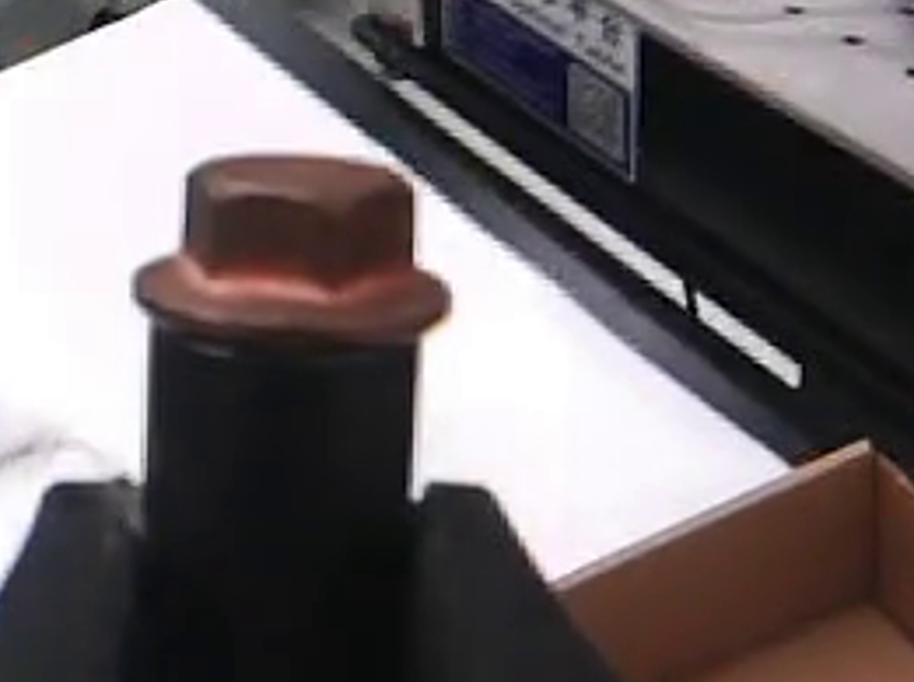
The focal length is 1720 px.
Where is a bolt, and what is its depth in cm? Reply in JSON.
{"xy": [299, 239], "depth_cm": 10.9}
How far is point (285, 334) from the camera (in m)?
0.11
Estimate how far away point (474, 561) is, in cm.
11.1
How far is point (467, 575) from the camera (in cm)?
10.9
